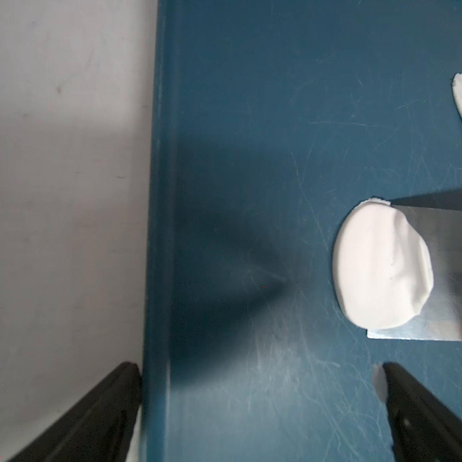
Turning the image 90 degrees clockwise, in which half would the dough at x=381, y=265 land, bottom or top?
bottom
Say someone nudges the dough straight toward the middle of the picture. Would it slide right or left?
left
